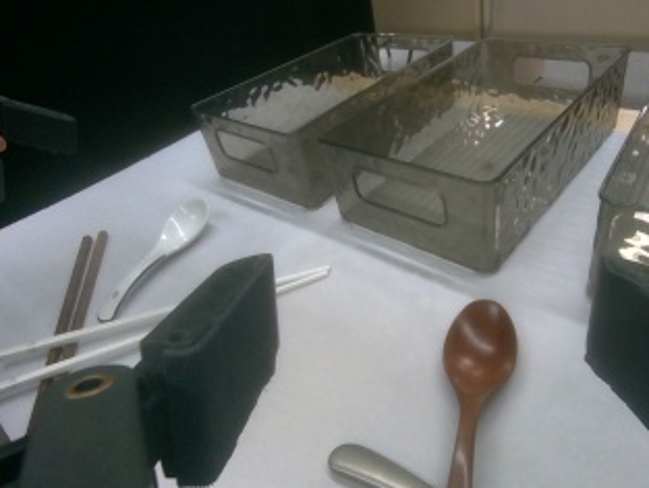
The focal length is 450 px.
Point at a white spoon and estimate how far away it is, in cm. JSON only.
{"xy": [185, 223], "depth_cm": 40.6}
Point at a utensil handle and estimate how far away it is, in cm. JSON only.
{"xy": [353, 462], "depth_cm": 22.1}
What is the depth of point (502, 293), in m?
0.303
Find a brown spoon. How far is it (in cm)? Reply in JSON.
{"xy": [482, 337], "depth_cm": 25.4}
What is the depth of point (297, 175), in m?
0.395
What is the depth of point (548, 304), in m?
0.291
